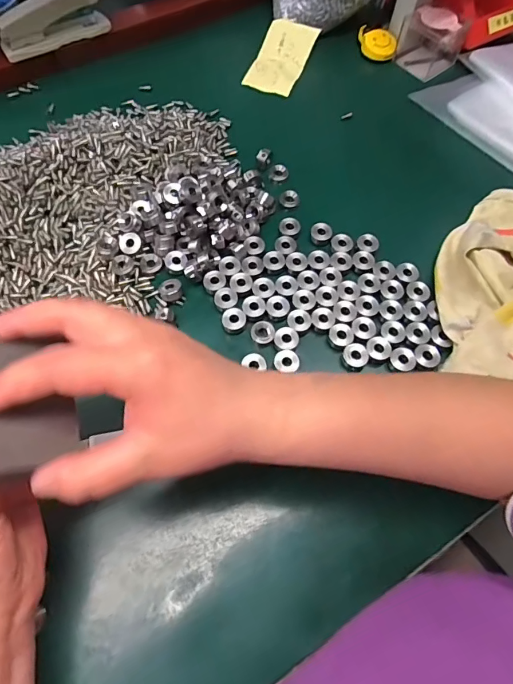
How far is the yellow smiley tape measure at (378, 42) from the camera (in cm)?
56.9
